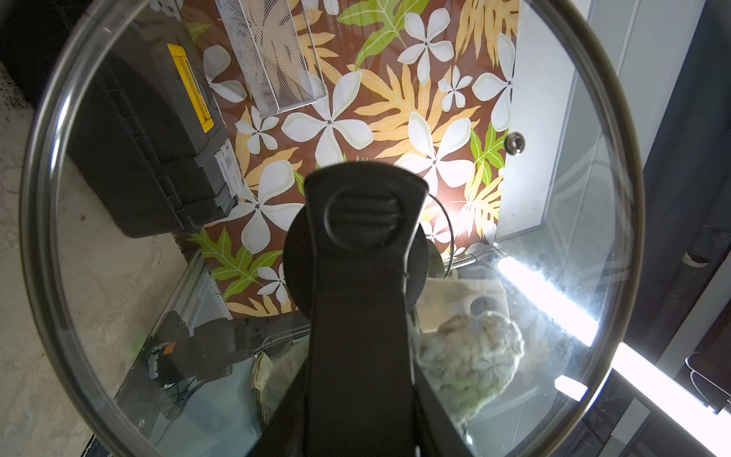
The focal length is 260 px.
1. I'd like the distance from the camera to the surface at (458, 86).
about 676 mm
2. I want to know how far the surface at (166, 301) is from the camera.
about 512 mm
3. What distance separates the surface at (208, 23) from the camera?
about 511 mm
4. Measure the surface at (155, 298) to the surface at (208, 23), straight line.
about 516 mm
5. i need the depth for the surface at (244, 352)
about 441 mm
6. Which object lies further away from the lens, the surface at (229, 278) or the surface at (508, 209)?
the surface at (508, 209)
